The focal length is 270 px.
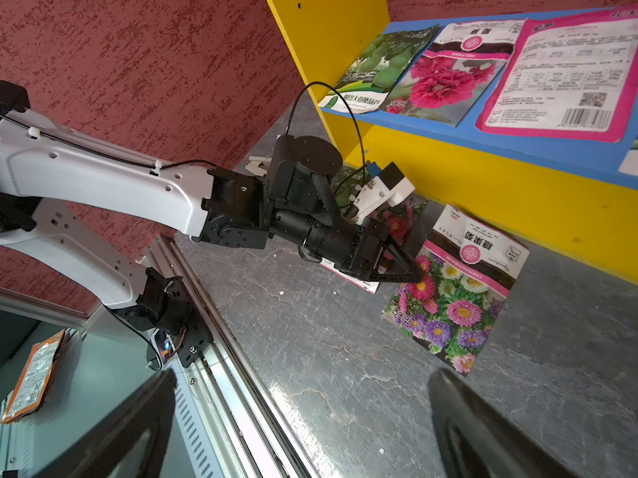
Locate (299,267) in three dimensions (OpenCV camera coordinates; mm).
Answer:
(-38, 48, 497)

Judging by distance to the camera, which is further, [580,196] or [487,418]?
[580,196]

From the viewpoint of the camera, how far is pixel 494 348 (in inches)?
13.13

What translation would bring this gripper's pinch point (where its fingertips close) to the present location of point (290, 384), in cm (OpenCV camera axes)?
(-3.6, 15.5, 30.8)

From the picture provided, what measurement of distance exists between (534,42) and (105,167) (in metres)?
0.484

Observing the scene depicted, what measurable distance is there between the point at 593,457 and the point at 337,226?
30.8cm

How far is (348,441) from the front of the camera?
0.344m

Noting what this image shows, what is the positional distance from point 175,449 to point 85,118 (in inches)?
25.05

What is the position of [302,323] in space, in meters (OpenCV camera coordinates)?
(-0.028, 0.129, 0.442)

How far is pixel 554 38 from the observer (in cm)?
31.7

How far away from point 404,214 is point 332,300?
0.179 metres

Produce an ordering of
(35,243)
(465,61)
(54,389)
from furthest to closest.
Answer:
(54,389) → (465,61) → (35,243)

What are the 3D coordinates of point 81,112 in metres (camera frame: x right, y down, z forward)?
(-0.509, -0.254, 0.528)

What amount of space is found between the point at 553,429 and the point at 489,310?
0.114m

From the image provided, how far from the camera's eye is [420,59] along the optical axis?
39.7 cm

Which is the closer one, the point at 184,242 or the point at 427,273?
the point at 427,273

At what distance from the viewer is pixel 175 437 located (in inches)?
16.93

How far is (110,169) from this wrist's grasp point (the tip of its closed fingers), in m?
0.261

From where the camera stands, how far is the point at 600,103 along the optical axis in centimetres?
26.5

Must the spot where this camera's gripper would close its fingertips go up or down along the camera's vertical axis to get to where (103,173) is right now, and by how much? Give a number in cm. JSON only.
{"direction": "up", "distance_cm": 10.6}

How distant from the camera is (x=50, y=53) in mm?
463

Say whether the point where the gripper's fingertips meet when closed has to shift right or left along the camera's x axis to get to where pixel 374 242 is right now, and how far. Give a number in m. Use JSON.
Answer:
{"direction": "right", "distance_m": 0.071}

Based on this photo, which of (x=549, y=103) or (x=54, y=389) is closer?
(x=549, y=103)

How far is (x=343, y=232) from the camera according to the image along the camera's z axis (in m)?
0.327

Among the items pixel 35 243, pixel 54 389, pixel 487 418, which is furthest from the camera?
pixel 54 389

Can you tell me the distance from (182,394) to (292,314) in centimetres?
24.3

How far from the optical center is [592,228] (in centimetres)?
34.4
